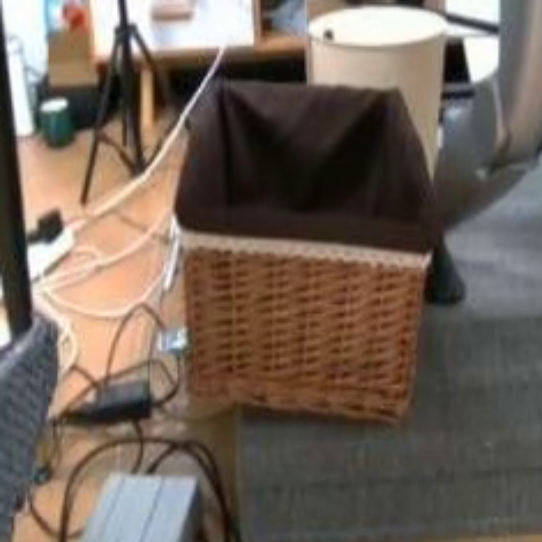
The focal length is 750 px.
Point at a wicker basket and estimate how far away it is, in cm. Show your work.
Location: (303, 326)
Endpoints: (188, 313), (417, 339)
Size in pixels = √((417 - 188)² + (339 - 313)²) = 230 px
Physical size ≈ 29.1 cm
Depth = focal length × physical size / size in pixels = 750 × 29.1 / 230 = 94.9 cm
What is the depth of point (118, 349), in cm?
138.6
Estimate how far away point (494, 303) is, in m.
1.200
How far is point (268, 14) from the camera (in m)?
2.199
